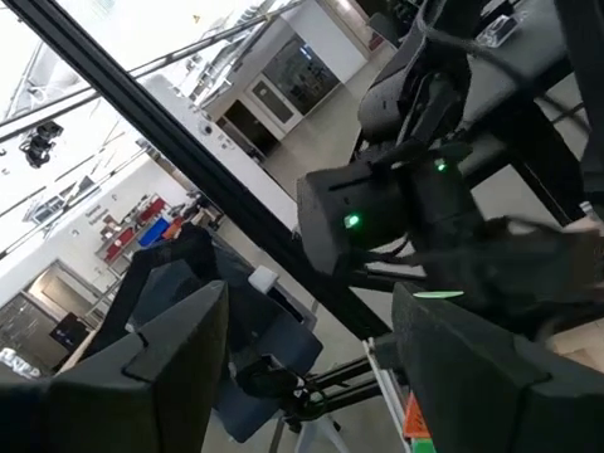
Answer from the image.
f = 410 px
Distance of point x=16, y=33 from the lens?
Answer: 3.062 m
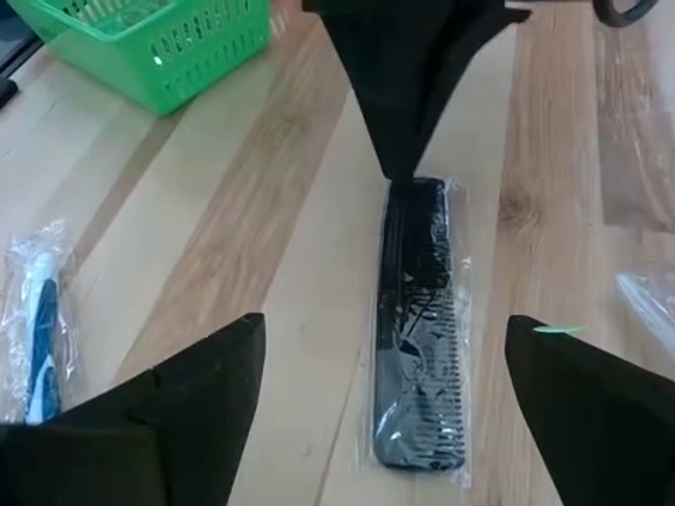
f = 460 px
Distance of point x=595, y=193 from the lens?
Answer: 0.202 m
